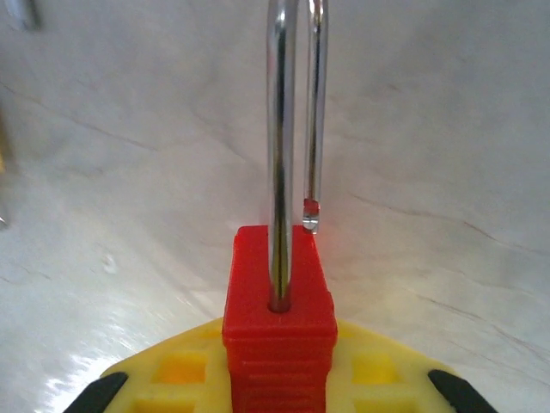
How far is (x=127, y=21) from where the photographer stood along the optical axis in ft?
0.283

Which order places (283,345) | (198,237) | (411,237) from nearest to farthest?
(283,345)
(411,237)
(198,237)

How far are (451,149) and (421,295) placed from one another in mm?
40

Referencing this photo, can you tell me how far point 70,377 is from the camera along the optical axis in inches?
6.72

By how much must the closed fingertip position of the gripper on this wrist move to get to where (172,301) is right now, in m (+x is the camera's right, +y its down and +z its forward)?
(-0.038, -0.001, 0.030)

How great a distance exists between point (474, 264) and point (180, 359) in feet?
0.238

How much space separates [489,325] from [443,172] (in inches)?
1.74

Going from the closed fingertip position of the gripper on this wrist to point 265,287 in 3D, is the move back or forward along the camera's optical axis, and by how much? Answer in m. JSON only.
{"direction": "back", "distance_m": 0.022}

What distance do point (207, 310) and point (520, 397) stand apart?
3.80 inches

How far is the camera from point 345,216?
0.088 meters

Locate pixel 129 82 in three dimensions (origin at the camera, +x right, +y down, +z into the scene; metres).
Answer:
(-0.039, -0.035, 0.093)

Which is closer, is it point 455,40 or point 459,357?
point 455,40

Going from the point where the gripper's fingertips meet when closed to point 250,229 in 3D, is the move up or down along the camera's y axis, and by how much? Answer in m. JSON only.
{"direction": "up", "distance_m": 0.029}

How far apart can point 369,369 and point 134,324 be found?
10.1cm

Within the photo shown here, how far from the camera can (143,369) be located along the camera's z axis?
0.213ft

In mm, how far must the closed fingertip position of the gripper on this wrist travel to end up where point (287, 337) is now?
33

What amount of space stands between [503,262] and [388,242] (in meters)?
0.026

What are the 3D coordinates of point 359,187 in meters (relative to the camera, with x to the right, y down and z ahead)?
(0.022, -0.005, 0.084)

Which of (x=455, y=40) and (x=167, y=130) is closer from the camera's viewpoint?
(x=455, y=40)

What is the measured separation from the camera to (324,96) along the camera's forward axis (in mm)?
78

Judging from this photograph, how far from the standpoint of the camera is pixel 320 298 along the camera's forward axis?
0.067 meters

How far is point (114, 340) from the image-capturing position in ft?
0.474

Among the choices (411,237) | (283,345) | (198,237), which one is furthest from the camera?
(198,237)

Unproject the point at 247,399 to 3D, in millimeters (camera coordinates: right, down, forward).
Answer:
(-5, 39, 69)

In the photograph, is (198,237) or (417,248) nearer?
(417,248)

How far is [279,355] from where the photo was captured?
0.208ft

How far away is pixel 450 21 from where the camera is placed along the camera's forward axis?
0.065m
